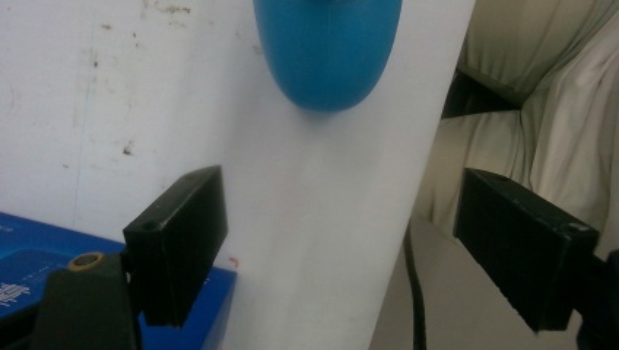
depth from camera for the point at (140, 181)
28.0 cm
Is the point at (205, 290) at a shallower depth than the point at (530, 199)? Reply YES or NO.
NO
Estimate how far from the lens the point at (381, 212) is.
28.5 cm
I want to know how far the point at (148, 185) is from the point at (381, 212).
21.0 cm
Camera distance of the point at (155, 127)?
27.2 cm
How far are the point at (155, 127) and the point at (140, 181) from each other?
5.0 cm
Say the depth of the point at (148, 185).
28.1 cm
